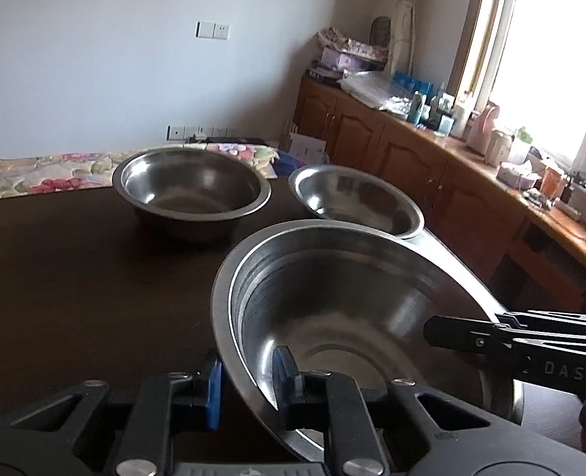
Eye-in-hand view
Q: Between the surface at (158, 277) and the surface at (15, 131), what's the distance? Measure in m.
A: 1.94
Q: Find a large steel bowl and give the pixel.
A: (352, 317)
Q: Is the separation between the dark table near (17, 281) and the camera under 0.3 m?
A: yep
